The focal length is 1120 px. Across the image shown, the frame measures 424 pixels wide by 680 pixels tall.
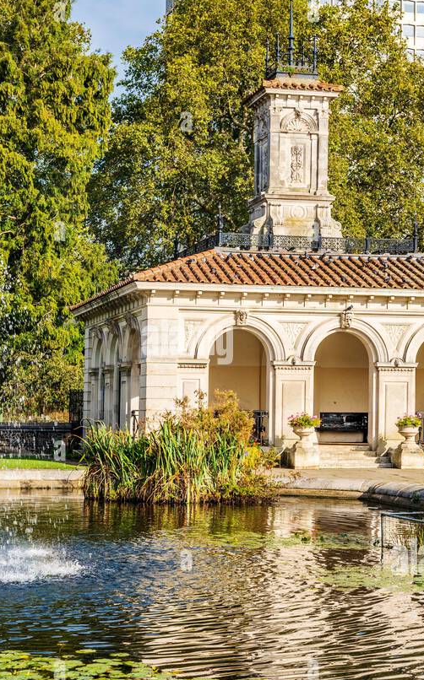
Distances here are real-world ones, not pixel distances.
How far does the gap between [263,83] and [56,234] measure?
8881 mm

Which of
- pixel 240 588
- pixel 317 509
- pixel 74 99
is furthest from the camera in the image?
pixel 74 99

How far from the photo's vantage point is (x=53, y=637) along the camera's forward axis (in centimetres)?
943

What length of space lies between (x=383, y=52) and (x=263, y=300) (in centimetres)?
2121

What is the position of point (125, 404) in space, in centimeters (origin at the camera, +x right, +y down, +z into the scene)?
(-242, 181, 3127)

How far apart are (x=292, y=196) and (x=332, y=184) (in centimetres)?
741

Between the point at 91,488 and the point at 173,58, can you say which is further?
the point at 173,58

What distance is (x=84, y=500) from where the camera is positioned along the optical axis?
72.3ft

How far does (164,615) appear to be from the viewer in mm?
10420

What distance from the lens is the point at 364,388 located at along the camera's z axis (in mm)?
34078

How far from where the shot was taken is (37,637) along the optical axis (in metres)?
9.40

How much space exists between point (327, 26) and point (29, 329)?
1773 cm

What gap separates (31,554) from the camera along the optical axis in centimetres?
1420

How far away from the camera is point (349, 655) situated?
343 inches

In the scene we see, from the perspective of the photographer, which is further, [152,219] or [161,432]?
[152,219]

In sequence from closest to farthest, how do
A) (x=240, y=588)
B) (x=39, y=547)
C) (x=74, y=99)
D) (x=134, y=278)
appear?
(x=240, y=588), (x=39, y=547), (x=134, y=278), (x=74, y=99)

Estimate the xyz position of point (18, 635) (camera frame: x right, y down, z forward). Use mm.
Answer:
(-1653, 2525, 9442)

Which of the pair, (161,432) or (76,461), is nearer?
(161,432)

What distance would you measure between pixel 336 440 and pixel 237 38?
20.1m

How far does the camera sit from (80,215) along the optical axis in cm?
3894

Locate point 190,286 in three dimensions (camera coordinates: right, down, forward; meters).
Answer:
(-0.53, -1.31, 27.53)

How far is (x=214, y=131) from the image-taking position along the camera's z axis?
146 feet

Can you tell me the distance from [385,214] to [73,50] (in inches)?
510
